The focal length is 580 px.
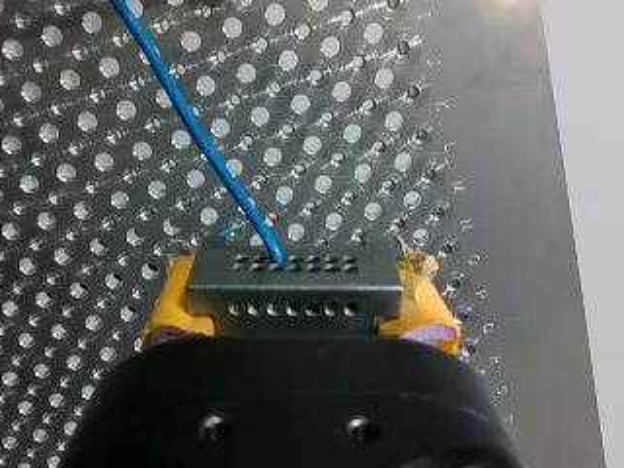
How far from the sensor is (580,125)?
0.932 feet

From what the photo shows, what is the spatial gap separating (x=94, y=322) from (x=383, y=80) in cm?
19.8

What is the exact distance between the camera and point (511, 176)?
286 millimetres

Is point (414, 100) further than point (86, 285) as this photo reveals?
No

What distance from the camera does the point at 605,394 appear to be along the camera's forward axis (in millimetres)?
333

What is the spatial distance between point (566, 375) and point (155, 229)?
0.234m

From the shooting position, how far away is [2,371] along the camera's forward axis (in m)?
0.324

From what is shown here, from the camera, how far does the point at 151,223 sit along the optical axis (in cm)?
29.4

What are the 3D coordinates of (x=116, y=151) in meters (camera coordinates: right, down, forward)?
(-0.095, -0.040, 0.282)

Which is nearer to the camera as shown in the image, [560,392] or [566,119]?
[566,119]

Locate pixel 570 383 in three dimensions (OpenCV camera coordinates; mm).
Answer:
(141, 82, 324)

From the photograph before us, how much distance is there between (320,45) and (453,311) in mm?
151

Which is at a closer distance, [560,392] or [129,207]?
[129,207]

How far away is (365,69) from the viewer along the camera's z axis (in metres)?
0.270

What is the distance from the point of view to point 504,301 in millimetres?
308

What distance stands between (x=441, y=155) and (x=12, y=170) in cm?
21.0

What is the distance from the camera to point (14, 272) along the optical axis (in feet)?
0.995

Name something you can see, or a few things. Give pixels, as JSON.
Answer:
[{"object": "thin blue cable", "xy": [192, 121]}, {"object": "dark grey rectangular connector", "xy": [293, 277]}]
